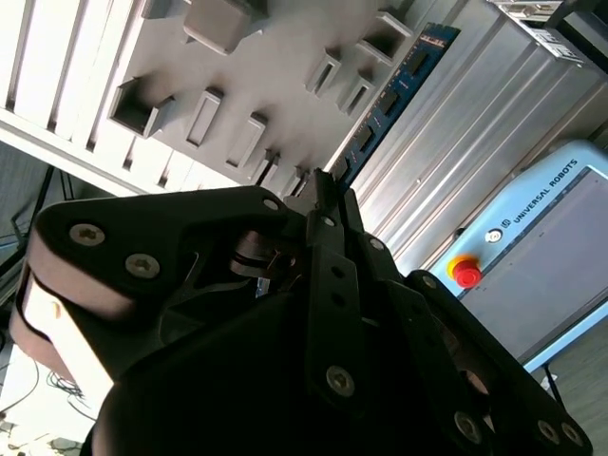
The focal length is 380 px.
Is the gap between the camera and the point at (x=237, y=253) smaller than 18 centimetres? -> Yes
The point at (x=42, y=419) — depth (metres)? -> 1.809 metres
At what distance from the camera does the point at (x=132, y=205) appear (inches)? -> 3.5 inches
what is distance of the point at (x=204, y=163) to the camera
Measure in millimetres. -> 390 millimetres
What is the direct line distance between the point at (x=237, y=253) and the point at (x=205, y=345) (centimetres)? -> 4.7 centimetres
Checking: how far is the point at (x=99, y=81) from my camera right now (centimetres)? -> 35.5 centimetres
